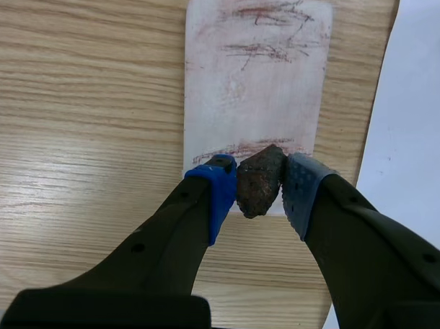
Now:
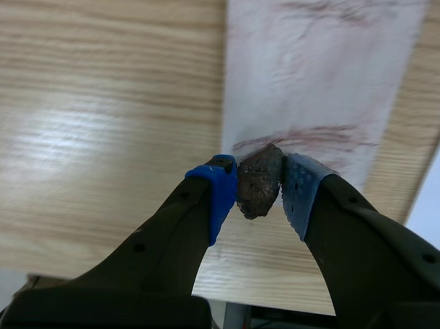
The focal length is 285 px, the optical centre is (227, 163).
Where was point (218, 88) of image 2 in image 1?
[180, 114]
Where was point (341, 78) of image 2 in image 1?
[275, 101]
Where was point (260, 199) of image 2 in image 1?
moved
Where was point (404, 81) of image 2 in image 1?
[326, 105]
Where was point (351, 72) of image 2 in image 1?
[282, 95]
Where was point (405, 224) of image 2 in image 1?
hidden
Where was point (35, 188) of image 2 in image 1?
[8, 211]
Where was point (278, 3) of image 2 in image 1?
[222, 45]
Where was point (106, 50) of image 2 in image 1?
[86, 83]
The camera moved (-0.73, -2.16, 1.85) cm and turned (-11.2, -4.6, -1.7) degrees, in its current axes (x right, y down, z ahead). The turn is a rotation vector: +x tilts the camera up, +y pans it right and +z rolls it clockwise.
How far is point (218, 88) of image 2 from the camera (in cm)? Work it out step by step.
Same point in image 1: (180, 114)
Lens distortion: small
Corrected for the turn = (180, 114) rotated by (11.2, 4.6, 1.7) degrees = (204, 54)
Disparity in y = 54 - 88 = -34 px
Pixels from centre = 54 - 163 = -109 px
Depth = (focal length * move down - pixels from centre * move ahead) / disparity = (285 * (-2.16) - (-109) * 1.85) / (-34) = (-615.6 - (-201.65)) / (-34) = -413.95 / (-34) = 12.2 cm
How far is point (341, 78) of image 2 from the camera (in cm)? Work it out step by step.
Same point in image 1: (275, 101)
Lens distortion: small
Corrected for the turn = (275, 101) rotated by (11.2, 4.6, 1.7) degrees = (306, 39)
Disparity in y = 39 - 78 = -39 px
Pixels from centre = 39 - 163 = -124 px
Depth = (focal length * move down - pixels from centre * move ahead) / disparity = (285 * (-2.16) - (-124) * 1.85) / (-39) = (-615.6 - (-229.4)) / (-39) = -386.2 / (-39) = 9.9 cm
